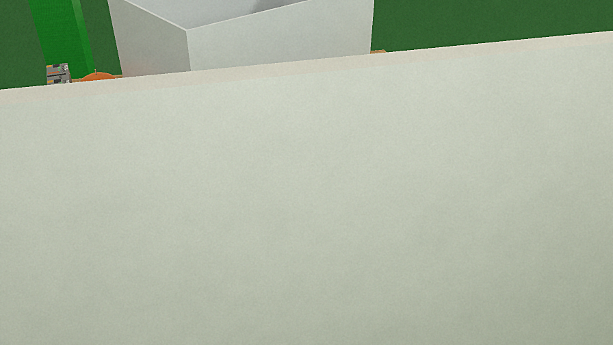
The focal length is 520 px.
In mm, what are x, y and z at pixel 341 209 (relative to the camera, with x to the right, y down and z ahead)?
(24, 26, 371)

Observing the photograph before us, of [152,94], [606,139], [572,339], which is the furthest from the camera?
[572,339]

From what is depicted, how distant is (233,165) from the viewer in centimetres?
32.7

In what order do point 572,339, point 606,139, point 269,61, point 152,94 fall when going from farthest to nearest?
point 269,61 > point 572,339 > point 606,139 > point 152,94

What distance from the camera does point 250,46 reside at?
2.612 ft

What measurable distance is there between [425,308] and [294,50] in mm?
527

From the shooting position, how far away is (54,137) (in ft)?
0.94

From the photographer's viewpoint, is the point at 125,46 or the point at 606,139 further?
the point at 125,46

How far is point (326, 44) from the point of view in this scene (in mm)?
904

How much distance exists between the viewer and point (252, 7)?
107.9 cm

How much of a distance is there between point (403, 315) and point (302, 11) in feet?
1.79

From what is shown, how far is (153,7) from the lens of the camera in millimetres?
938

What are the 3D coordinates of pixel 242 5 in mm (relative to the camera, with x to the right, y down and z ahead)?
(-130, -338, 1062)

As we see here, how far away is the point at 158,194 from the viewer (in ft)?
1.06

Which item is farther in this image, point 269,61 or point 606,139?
point 269,61

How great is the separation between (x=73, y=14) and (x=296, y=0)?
44.96 inches

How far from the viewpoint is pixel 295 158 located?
13.25 inches

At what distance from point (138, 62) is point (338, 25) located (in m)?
0.34

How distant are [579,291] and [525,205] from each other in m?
0.16

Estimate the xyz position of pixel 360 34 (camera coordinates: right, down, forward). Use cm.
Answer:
(9.9, -25.1, 95.2)

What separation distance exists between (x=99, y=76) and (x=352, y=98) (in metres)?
0.74

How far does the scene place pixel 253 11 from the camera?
108.5 cm
